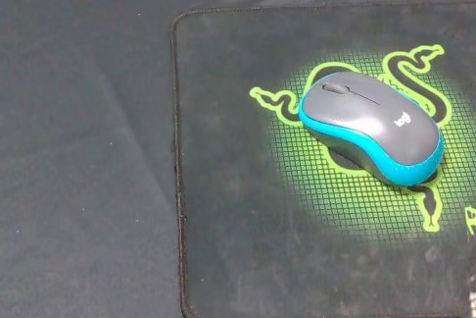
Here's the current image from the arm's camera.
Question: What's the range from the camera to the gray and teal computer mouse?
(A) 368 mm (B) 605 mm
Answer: A

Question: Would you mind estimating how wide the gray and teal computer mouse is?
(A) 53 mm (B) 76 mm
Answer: A

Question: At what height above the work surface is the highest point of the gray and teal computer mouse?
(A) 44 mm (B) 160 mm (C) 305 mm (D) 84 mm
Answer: A

